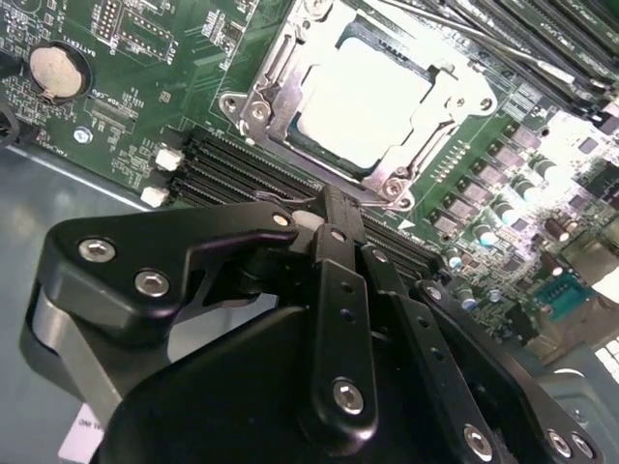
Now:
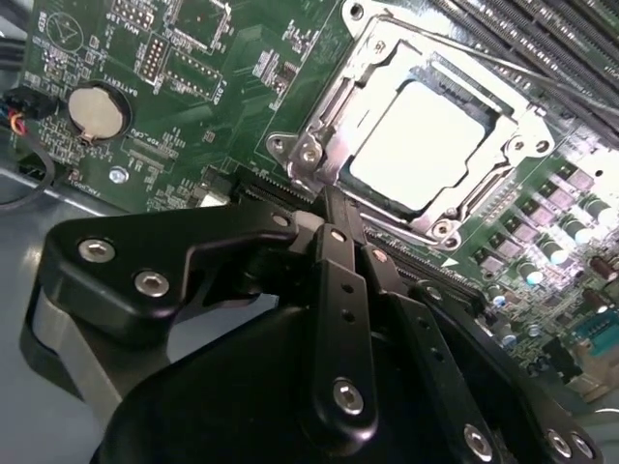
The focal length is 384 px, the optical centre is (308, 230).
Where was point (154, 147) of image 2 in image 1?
[114, 107]
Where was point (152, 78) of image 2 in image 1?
[108, 39]
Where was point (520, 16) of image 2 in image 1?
out of view
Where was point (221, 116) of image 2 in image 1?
[175, 76]
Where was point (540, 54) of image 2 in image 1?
[476, 11]
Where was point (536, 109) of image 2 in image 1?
[474, 65]
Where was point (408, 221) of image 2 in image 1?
[360, 181]
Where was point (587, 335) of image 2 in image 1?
[547, 301]
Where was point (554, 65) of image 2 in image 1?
[491, 21]
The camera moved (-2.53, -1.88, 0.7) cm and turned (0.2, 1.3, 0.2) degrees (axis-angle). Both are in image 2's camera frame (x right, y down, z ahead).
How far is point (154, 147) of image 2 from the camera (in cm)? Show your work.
Match in image 1: (114, 107)
Lens distortion: small
Without the rotation = (114, 107) rotated by (-0.2, -1.3, -0.2) degrees = (103, 108)
Disparity in x = 103 − 154 = -51 px
Pixels from centre = 103 − 308 = -205 px
Depth = (focal length × move right − pixels from centre × move ahead) ÷ disparity = (384 × (-2.53) − (-205) × 0.7) ÷ (-51) = (-971.52 − (-143.5)) ÷ (-51) = -828.02 ÷ (-51) = 16.2 cm
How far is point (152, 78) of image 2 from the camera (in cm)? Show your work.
Match in image 1: (108, 39)
Lens distortion: small
Without the rotation = (108, 39) rotated by (-0.2, -1.3, -0.2) degrees = (96, 39)
Disparity in x = 96 − 152 = -56 px
Pixels from centre = 96 − 308 = -212 px
Depth = (focal length × move right − pixels from centre × move ahead) ÷ disparity = (384 × (-2.53) − (-212) × 0.7) ÷ (-56) = (-971.52 − (-148.4)) ÷ (-56) = -823.12 ÷ (-56) = 14.7 cm
